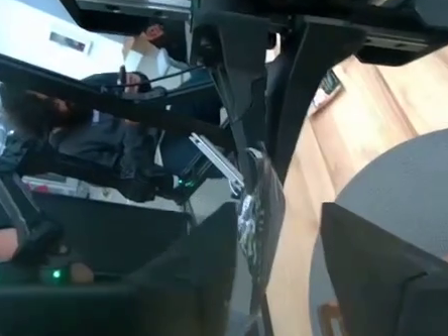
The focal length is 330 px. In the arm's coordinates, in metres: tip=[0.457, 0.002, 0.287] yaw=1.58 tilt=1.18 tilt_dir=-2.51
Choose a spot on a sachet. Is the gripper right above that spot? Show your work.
Sachet: at (256, 214)
Going straight down, the gripper lands at: (283, 216)
Error right in the picture ≈ -0.005 m
Error up in the picture ≈ 0.000 m
Picture right, in the arm's axes = (cos(yaw), sin(yaw)) = (cos(1.58), sin(1.58)) = (-0.009, 1.000)
Picture up, in the arm's axes = (-sin(yaw), cos(yaw)) = (-1.000, -0.009)
Move = error right · picture right + error up · picture up = -0.005 · (-0.009, 1.000) + 0.000 · (-1.000, -0.009) = (0.000, -0.005) m
New position = tip + move = (0.457, 0.002) + (0.000, -0.005) = (0.457, -0.003) m
Distance to move = √(0.000² + (-0.005)²) = 0.005 m
Lined up (within 0.02 m)? 0.005 < 0.02, so yes
